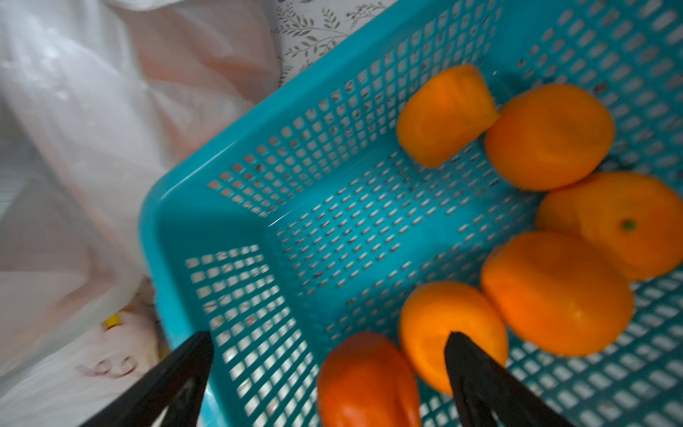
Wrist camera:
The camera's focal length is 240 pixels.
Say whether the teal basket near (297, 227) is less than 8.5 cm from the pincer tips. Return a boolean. False
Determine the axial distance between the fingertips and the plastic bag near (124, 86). About 0.074 m.
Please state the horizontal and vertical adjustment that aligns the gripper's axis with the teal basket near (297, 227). 0.036 m left, 0.035 m down.
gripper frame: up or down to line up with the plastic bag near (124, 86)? Up.
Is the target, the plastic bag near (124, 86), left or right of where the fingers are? Left.
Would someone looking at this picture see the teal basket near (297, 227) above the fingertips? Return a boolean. True.
